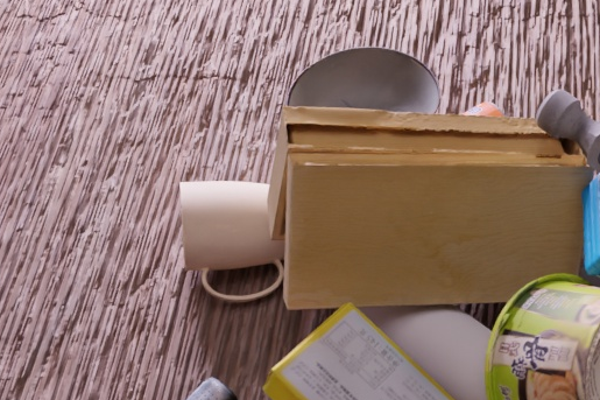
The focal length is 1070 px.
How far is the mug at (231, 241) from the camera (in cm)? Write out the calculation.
Endpoints: (231, 180), (231, 303)
Physical span ≈ 11.2 cm
Span in pixels = 303 - 180 = 123 px
Depth = focal length · physical span / span in pixels = 1070 · 11.2 / 123 = 97.4 cm
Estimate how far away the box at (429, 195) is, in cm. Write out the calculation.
Endpoints: (268, 207), (581, 216)
Physical span ≈ 25.9 cm
Span in pixels = √((581 - 268)² + (216 - 207)²) = 313 px
Depth = focal length · physical span / span in pixels = 1070 · 25.9 / 313 = 88.5 cm
